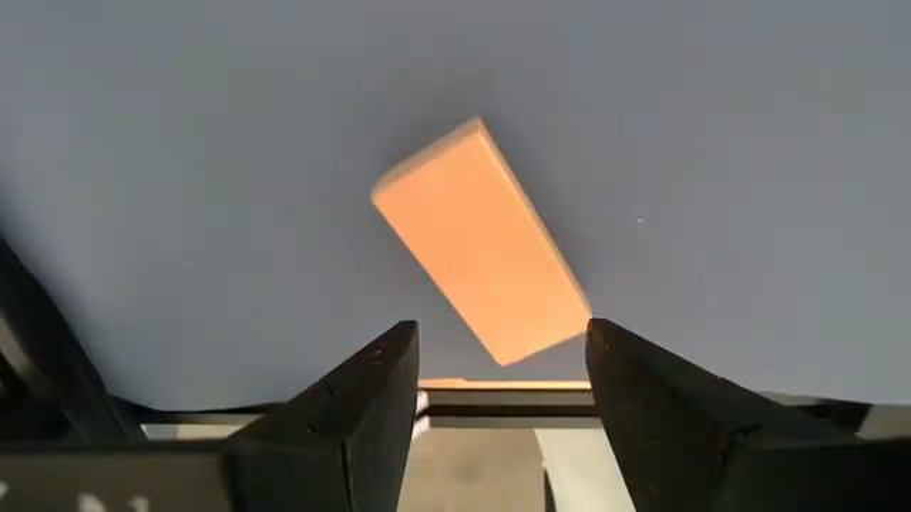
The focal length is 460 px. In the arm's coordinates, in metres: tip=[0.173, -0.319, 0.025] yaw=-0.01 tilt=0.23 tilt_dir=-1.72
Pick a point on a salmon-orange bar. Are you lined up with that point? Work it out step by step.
Salmon-orange bar: pixel (481, 243)
Going straight down, the gripper lands at: (498, 284)
Gap right in the image ≈ -0.005 m
Gap up in the image ≈ 0.013 m
Image right, in the arm's axes = (cos(yaw), sin(yaw)) = (cos(-0.01), sin(-0.01)) = (1.000, -0.010)
Image up, in the arm's axes = (-sin(yaw), cos(yaw)) = (0.010, 1.000)
Move = gap right × image right + gap up × image up = -0.005 × (1.000, -0.010) + 0.013 × (0.010, 1.000) = (-0.005, 0.013) m
Target = tip + move = (0.173, -0.319) + (-0.005, 0.013) = (0.168, -0.306) m
Length of the move = √((-0.005)² + 0.013²) = 0.014 m
Lined up (within 0.02 m)? 0.014 < 0.02, so yes
